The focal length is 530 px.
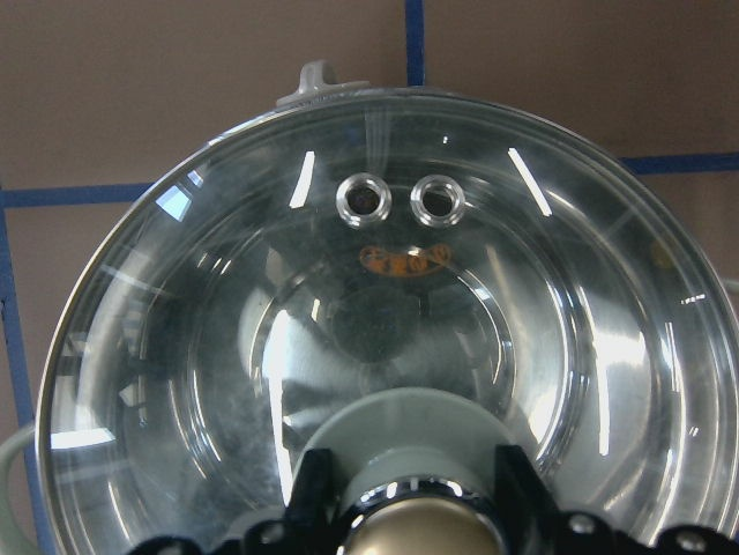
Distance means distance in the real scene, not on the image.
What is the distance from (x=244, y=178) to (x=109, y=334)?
71mm

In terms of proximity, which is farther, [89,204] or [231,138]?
[89,204]

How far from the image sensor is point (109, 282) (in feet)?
0.58

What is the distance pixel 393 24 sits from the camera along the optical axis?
285 mm

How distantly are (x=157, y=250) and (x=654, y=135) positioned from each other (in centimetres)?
26.5

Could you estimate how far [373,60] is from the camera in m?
0.29

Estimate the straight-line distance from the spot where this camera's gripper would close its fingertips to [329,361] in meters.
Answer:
0.07

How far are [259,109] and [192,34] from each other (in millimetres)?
52

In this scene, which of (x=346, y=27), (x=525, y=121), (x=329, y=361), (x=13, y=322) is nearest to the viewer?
(x=525, y=121)

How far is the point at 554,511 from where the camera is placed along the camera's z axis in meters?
0.12

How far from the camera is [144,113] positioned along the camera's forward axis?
0.29 meters

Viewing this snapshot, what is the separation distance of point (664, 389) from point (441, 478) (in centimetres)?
10.6

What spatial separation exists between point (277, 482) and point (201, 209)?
121mm

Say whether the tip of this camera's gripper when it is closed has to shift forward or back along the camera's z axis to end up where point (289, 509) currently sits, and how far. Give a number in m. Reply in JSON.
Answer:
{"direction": "back", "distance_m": 0.039}

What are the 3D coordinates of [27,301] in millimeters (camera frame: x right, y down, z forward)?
(-200, 16, 304)

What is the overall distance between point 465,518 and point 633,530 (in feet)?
0.37

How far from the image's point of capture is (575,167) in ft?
0.58

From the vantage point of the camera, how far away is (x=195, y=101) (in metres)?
0.29

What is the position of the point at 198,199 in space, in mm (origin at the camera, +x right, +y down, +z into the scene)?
(-61, -25, 181)

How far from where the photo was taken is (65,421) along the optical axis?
0.18 meters

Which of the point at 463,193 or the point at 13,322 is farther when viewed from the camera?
the point at 13,322

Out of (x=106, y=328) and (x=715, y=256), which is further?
(x=715, y=256)

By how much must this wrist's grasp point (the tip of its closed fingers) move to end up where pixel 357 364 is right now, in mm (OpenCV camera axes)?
(-19, -22, 65)

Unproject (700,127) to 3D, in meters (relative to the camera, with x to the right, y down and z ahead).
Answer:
(0.181, -0.082, 0.296)

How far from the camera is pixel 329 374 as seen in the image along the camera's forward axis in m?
0.22

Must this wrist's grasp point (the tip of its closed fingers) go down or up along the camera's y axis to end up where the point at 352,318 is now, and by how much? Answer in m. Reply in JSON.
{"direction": "up", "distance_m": 0.042}

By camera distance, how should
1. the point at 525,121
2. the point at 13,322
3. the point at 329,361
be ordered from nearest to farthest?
the point at 525,121
the point at 329,361
the point at 13,322
